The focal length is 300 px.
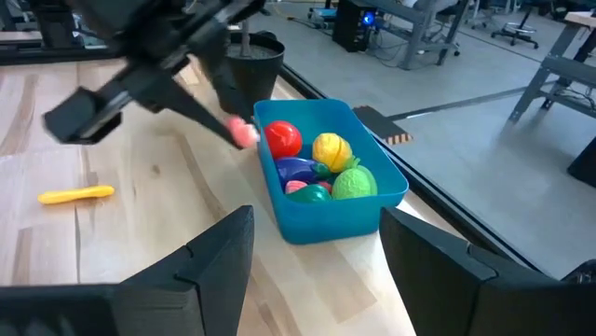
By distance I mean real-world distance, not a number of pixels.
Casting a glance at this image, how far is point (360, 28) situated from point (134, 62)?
3426 mm

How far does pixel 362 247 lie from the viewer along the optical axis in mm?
309

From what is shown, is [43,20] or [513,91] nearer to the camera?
[43,20]

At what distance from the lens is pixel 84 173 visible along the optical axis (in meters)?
0.341

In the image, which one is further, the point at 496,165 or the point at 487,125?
the point at 487,125

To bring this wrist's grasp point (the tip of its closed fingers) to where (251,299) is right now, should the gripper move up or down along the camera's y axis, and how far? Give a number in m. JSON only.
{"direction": "down", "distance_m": 0.093}

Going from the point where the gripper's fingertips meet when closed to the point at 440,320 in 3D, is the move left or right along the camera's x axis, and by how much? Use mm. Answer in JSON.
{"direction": "right", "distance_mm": 24}

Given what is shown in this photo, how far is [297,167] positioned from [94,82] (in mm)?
399

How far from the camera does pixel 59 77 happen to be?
502 millimetres

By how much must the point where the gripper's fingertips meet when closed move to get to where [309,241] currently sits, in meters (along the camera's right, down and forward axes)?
(0.003, 0.055, 0.190)

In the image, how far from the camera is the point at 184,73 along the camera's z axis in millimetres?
570

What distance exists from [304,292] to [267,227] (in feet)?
0.256

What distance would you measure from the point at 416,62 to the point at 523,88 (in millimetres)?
1075

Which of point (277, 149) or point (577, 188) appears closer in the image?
point (277, 149)

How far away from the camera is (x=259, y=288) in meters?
0.262

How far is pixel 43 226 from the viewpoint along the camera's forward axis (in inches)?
11.05

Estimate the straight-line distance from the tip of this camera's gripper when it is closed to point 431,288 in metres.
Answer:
0.043

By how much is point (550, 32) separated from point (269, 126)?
5.565 meters

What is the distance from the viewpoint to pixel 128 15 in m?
0.188

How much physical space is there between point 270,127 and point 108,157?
0.655ft

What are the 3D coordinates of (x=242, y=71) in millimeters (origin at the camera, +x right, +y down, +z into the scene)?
(-72, -129, 412)

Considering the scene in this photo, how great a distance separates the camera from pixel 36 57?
0.527 m

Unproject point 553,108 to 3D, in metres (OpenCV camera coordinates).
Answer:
(2.309, -0.518, 2.682)

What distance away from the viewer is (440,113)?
2.425 meters

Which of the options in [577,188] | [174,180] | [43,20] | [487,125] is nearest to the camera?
[174,180]

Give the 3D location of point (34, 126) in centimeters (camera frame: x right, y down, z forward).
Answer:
(-34.3, -5.3, 39.4)

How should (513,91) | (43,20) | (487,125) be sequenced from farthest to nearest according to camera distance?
1. (513,91)
2. (487,125)
3. (43,20)
